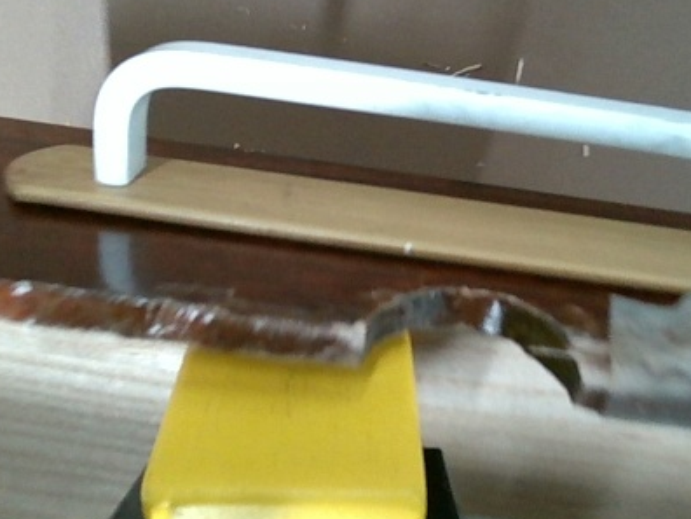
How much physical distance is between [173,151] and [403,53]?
14.6 centimetres

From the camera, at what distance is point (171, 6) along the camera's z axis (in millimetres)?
271

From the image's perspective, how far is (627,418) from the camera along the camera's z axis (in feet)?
0.370

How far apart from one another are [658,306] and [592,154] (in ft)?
0.596

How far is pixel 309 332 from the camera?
0.366 feet

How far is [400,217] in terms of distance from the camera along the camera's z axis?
5.28 inches

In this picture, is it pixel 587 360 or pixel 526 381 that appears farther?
pixel 526 381

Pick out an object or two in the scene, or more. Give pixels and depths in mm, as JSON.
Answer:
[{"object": "handle", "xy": [484, 124], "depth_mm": 129}, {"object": "block", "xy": [288, 491], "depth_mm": 111}]

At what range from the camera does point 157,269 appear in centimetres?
11.9

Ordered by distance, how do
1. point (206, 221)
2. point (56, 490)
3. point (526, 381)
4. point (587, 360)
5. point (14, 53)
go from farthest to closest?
point (14, 53) → point (56, 490) → point (526, 381) → point (206, 221) → point (587, 360)

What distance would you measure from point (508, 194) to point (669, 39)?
6.17 inches

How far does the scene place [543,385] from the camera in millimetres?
199

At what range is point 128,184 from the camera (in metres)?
0.140

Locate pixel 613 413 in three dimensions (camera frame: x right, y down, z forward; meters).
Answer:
(0.044, 0.025, 0.111)

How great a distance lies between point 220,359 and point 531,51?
0.195 meters

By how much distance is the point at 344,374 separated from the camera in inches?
5.31

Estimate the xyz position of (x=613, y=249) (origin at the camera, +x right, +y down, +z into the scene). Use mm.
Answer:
(54, -2, 137)

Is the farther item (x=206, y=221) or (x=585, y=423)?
(x=585, y=423)
